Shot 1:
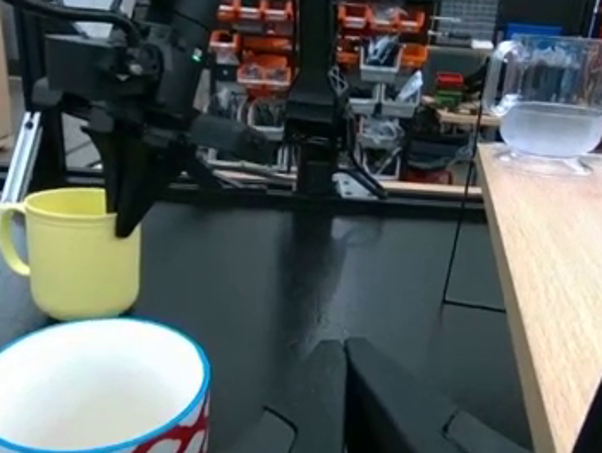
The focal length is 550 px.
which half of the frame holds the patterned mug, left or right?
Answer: Left.
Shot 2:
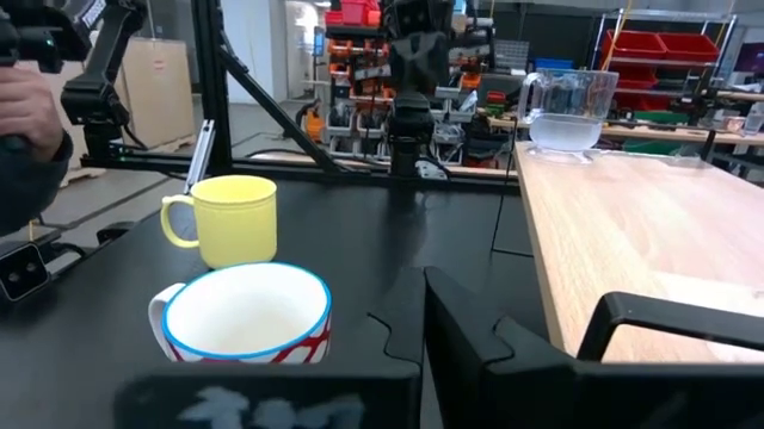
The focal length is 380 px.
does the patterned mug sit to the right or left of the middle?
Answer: Left.
